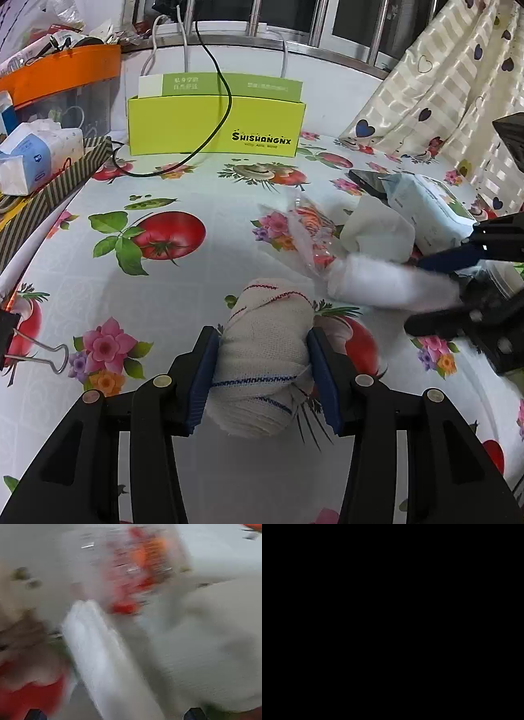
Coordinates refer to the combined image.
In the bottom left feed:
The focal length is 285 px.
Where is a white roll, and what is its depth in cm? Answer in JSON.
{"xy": [128, 696], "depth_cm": 11.8}
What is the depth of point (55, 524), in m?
0.22
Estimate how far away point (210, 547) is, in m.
0.20
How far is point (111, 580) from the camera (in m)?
0.16
